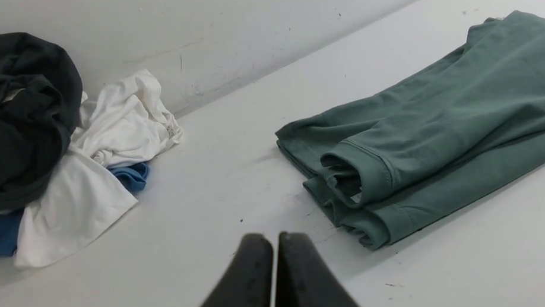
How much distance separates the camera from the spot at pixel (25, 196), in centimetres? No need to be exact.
60
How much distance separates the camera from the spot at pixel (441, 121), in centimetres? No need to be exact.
49
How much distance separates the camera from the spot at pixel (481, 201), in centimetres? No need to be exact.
46
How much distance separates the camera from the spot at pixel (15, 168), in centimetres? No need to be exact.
60
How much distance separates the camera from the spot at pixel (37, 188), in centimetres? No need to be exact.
60
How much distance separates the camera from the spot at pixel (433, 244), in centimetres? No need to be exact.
43
